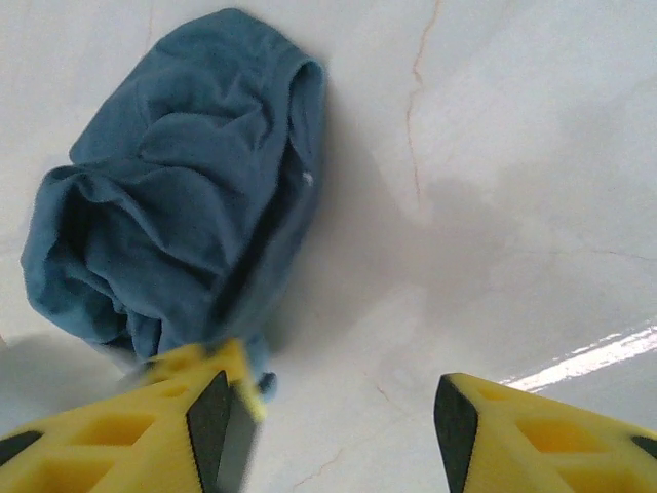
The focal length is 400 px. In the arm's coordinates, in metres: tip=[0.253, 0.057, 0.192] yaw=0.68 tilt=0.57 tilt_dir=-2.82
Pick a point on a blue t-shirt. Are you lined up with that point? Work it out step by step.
Blue t-shirt: pixel (174, 194)
Where the gripper would land: (485, 234)
Offset right in the picture ≈ -0.213 m
Offset up in the picture ≈ 0.013 m
Picture right, in the arm's axes = (cos(yaw), sin(yaw)) = (cos(0.68), sin(0.68)) = (0.778, 0.629)
Picture up, in the arm's axes = (-sin(yaw), cos(yaw)) = (-0.629, 0.778)
Move = offset right * picture right + offset up * picture up = -0.213 * (0.778, 0.629) + 0.013 * (-0.629, 0.778) = (-0.174, -0.124) m
New position = tip + move = (0.253, 0.057) + (-0.174, -0.124) = (0.079, -0.067) m
Length of the move = sqrt((-0.174)^2 + (-0.124)^2) = 0.214 m
Lined up (within 0.02 m)? 0.214 >= 0.02, so no
